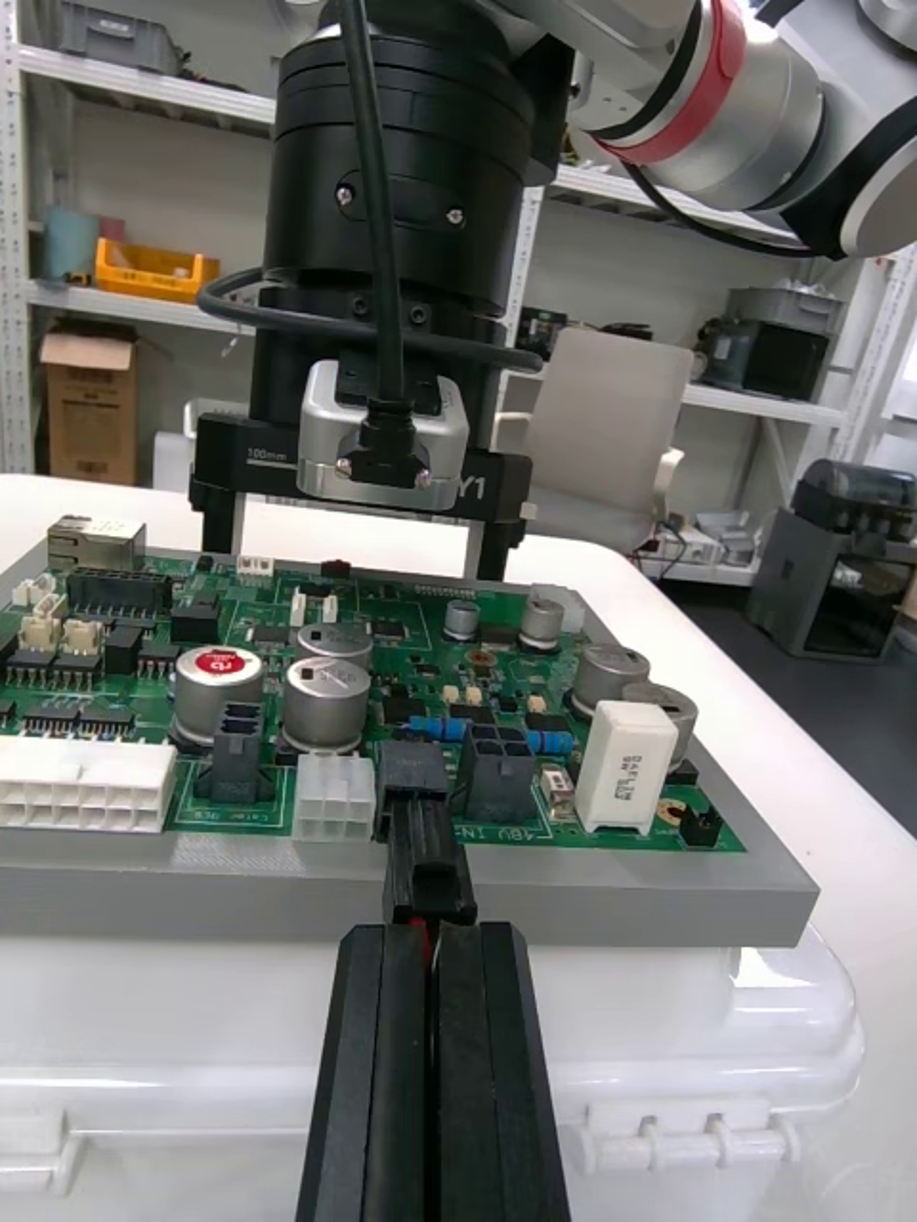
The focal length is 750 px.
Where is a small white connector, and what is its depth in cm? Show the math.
Location: (33, 783)
Endpoints: (85, 829), (89, 741)
Size in pixels = sqrt((89 - 85)^2 + (829 - 741)^2) = 88 px
Physical size ≈ 1.6 cm
Depth = focal length * physical size / size in pixels = 750 * 1.6 / 88 = 13.6 cm
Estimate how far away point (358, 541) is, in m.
0.77
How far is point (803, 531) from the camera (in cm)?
278.4
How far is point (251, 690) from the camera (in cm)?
16.0
